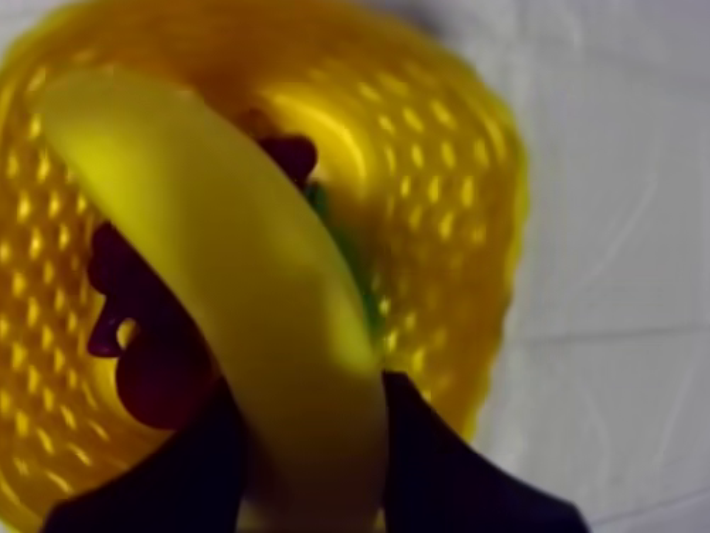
As the crow flies, the point at (675, 279) to the basket at pixel (451, 170) is 21 cm.
The depth of the point at (654, 258) is 32 cm.
The range from the camera to the basket at pixel (451, 170) is 22 cm.
Looking at the point at (413, 305) and the point at (675, 279), the one further back is the point at (675, 279).
The 3D distance between the point at (0, 180) and the point at (627, 386) comes to 37 cm.
From the lens, the point at (415, 176) is about 24 cm away.
